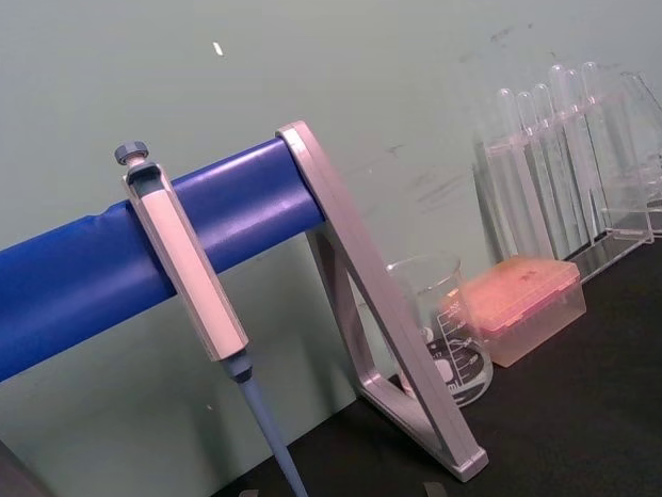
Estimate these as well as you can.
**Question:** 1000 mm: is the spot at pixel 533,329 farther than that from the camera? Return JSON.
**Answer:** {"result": false}

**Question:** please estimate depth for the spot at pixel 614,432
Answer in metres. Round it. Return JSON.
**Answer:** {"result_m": 0.33}

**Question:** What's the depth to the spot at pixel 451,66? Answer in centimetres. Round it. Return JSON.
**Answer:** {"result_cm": 52}

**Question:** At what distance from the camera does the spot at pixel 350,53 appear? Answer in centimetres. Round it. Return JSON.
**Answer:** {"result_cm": 47}

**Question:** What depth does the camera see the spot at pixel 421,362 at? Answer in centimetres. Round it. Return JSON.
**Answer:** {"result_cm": 32}

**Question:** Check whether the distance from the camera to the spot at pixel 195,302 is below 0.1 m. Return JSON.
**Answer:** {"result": false}

